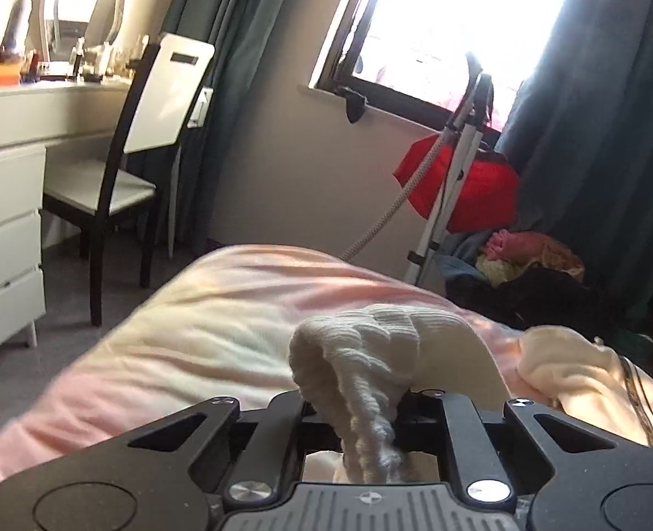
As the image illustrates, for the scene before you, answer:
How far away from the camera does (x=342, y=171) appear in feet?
5.28

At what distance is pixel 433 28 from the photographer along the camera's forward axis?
144.5cm

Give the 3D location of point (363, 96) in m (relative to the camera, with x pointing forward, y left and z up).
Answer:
(1.499, -0.134, 0.666)

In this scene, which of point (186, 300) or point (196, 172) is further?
point (196, 172)

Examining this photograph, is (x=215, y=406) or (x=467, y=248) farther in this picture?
(x=467, y=248)

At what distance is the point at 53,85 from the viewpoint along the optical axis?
748mm

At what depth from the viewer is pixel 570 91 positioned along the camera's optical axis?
3.908 ft

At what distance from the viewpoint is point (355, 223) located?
5.432 feet

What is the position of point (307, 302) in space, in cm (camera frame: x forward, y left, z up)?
(47.7, 2.3, -4.3)

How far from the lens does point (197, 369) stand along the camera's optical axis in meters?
0.34

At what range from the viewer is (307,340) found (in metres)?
0.10

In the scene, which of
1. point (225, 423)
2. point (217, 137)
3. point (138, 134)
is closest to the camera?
point (225, 423)

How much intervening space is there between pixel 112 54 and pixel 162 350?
1.34 m

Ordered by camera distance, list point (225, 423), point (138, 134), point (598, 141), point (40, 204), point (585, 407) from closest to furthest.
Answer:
point (225, 423) → point (585, 407) → point (40, 204) → point (138, 134) → point (598, 141)

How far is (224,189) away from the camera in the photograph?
1.76m

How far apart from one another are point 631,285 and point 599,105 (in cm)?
75.9

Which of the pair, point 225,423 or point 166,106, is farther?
point 166,106

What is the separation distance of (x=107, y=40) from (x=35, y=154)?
66.8 centimetres

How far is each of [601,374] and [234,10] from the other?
1721 millimetres

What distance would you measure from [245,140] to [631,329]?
165.3 centimetres

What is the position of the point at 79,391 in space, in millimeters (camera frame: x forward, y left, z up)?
(287, 213, -104)

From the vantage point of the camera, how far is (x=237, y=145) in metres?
1.70

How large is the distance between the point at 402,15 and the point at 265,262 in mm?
1459
